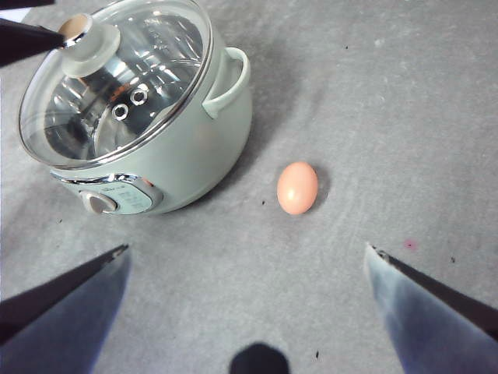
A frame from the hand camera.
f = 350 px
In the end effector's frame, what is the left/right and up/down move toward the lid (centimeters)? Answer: Left: 17.3 cm, up: 2.8 cm
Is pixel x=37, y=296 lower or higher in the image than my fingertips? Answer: Lower
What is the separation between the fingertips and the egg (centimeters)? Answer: Approximately 22.6 cm
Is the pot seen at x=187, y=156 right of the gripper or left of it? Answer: Left
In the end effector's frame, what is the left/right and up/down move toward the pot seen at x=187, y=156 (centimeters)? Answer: Left: 6.6 cm, down: 2.6 cm
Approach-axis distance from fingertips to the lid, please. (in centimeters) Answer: Approximately 34.8 cm
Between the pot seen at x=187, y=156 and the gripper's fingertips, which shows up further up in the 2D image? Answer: The pot seen at x=187, y=156
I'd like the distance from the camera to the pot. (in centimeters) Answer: Approximately 34.9 cm
